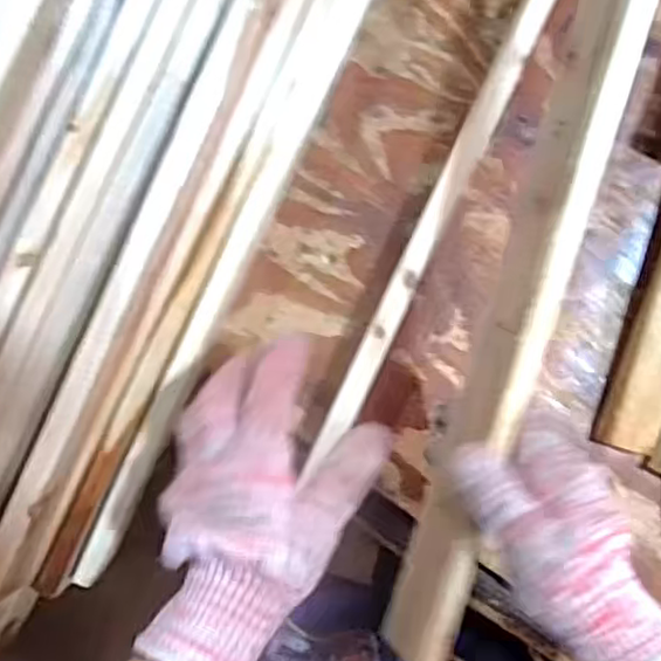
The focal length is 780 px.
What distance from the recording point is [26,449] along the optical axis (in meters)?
0.48

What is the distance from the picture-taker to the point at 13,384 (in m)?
0.47

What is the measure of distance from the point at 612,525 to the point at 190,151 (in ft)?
1.01

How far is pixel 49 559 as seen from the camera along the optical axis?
50.7 cm

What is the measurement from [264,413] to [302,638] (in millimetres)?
228

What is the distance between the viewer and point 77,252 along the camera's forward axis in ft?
1.53

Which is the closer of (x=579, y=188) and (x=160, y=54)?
(x=579, y=188)

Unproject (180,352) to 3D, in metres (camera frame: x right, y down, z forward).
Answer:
(-0.091, 0.015, 0.507)

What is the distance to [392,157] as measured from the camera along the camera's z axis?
0.53 meters

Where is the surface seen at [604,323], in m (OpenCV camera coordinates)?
(0.192, -0.005, 0.527)

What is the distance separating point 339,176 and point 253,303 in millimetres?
104

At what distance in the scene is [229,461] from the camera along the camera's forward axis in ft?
1.29

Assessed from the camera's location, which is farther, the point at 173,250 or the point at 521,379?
the point at 173,250

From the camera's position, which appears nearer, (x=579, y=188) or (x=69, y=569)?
(x=579, y=188)

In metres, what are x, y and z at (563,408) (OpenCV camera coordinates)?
(0.164, 0.055, 0.529)

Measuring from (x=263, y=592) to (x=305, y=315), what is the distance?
0.22 m

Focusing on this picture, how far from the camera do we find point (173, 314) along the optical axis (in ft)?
1.66

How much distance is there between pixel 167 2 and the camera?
1.518ft

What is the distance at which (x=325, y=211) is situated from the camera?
537 millimetres

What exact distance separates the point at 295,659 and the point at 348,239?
0.925 ft

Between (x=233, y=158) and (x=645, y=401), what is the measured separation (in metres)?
0.31
